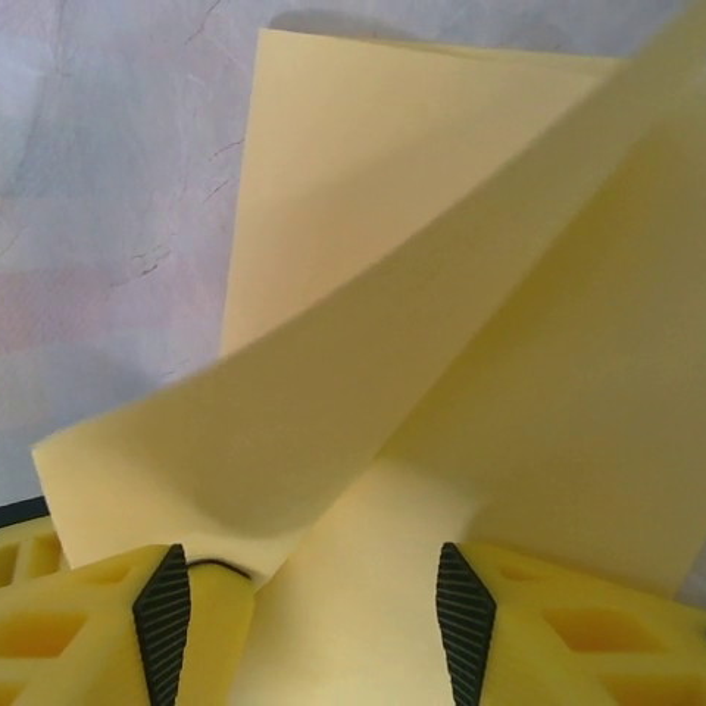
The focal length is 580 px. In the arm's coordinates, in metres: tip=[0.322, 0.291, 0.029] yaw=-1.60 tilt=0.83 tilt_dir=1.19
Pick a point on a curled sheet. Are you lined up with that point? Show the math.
Curled sheet: pixel (505, 283)
Going straight down, the gripper lands at: (385, 531)
Gap right in the image ≈ 0.023 m
Gap up in the image ≈ 0.046 m
Image right, in the arm's axes = (cos(yaw), sin(yaw)) = (cos(-1.60), sin(-1.60)) = (-0.029, -1.000)
Image up, in the arm's axes = (-sin(yaw), cos(yaw)) = (1.000, -0.029)
Move = gap right × image right + gap up × image up = 0.023 × (-0.029, -1.000) + 0.046 × (1.000, -0.029) = (0.045, -0.024) m
New position = tip + move = (0.322, 0.291) + (0.045, -0.024) = (0.367, 0.267) m
Distance to move = √(0.045² + (-0.024)²) = 0.051 m
Lined up (within 0.02 m)? 0.051 ≥ 0.02, so no
